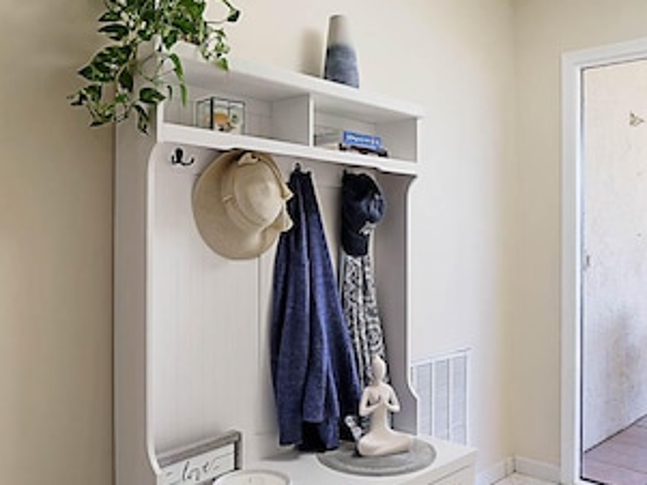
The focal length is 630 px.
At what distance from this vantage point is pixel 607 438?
366cm

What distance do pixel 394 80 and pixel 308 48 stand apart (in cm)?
46

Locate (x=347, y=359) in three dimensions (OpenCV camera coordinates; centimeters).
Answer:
(9, 41, 220)

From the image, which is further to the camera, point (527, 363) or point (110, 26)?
point (527, 363)

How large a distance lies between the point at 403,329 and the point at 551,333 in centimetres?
104

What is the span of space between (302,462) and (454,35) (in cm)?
195

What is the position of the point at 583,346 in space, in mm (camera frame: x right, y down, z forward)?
(1379, 550, 3177)

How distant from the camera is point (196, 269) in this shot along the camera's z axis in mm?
1973

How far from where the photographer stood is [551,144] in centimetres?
300

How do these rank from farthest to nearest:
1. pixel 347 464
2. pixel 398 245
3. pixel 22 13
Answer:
1. pixel 398 245
2. pixel 347 464
3. pixel 22 13

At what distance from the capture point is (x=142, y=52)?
171 cm

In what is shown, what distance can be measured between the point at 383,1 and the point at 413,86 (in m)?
0.36

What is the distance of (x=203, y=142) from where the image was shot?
5.67ft

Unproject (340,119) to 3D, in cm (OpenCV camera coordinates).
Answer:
(8, -46, 238)

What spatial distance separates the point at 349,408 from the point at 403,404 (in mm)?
230

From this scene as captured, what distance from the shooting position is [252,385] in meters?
2.10

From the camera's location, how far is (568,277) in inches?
115

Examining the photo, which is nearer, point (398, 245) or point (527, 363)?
point (398, 245)

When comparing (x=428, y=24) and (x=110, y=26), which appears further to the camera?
(x=428, y=24)

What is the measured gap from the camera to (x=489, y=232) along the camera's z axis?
3038 millimetres

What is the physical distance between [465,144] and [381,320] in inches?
39.4

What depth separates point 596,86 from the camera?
11.2 feet

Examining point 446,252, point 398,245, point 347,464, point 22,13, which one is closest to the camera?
point 22,13
